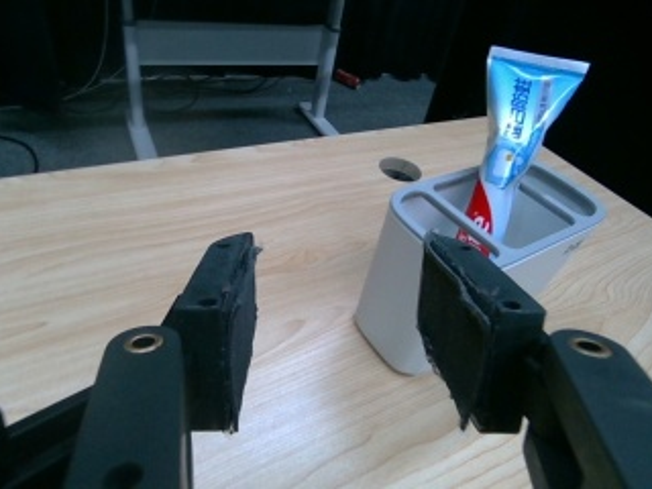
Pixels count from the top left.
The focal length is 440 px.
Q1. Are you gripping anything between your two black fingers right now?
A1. No, there is nothing held between my fingers.

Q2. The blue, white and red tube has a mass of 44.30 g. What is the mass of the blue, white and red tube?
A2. The tube has a mass of 44.30 g.

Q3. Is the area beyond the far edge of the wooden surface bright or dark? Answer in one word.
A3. Dark

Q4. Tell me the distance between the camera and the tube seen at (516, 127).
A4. around 0.28m

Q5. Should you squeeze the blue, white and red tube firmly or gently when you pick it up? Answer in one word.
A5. Gently

